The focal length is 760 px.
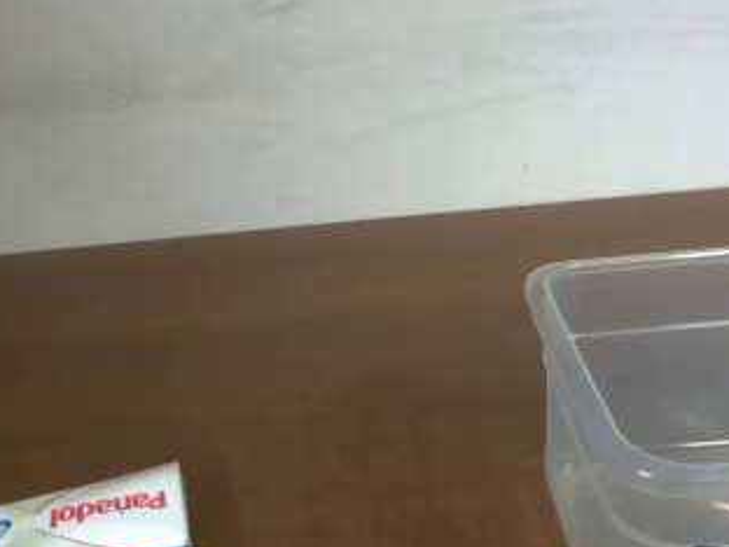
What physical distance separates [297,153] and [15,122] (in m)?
0.223

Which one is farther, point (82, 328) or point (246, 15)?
point (246, 15)

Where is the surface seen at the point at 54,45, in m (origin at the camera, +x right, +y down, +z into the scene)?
(-0.232, -0.170, 0.563)

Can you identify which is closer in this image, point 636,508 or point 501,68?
point 636,508

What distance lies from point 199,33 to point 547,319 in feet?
1.281

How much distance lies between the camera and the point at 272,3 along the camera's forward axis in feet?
1.836

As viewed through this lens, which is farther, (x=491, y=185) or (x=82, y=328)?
(x=491, y=185)

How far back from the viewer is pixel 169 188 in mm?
614

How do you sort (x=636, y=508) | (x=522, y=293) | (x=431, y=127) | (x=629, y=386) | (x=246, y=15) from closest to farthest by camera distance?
(x=636, y=508)
(x=629, y=386)
(x=522, y=293)
(x=246, y=15)
(x=431, y=127)

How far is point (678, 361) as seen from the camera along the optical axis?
322 mm

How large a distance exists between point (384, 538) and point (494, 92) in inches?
15.12

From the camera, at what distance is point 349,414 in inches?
15.71

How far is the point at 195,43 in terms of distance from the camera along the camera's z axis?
568 millimetres

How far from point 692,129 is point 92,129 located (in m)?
0.470

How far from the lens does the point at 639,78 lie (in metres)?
0.597

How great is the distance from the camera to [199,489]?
1.165 ft

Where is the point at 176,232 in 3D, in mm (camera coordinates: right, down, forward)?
(-158, -34, 632)

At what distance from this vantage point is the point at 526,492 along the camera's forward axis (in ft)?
1.117

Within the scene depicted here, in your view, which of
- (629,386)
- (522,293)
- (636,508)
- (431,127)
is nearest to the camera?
(636,508)

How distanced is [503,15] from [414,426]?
1.089 feet

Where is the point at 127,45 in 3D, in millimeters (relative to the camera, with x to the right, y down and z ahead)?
(-177, -169, 566)

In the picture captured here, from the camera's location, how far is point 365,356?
450 mm

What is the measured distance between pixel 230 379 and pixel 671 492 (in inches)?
11.09
